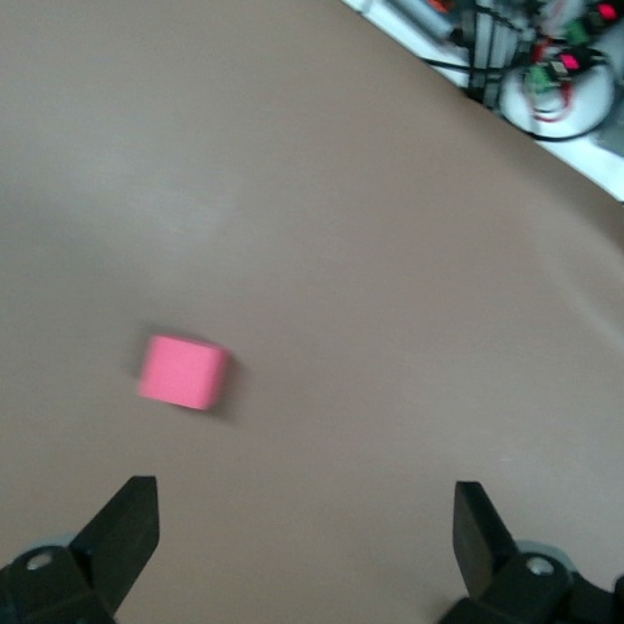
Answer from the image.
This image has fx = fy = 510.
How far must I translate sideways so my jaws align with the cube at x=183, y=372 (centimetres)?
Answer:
Just about 13.5 centimetres to the left.
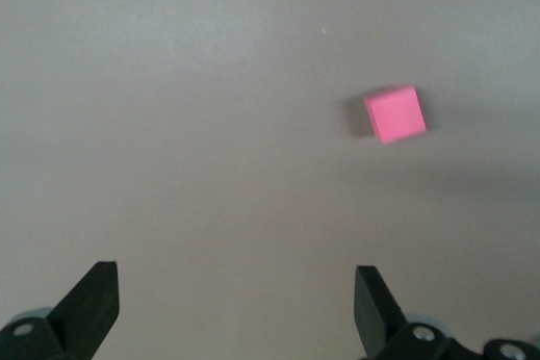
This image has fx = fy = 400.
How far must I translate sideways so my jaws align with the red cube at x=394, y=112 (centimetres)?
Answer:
Just about 18.4 centimetres to the right.
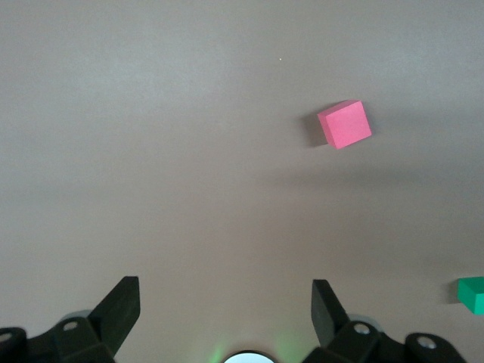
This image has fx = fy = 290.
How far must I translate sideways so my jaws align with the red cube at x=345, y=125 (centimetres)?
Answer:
Just about 17.0 centimetres to the right.
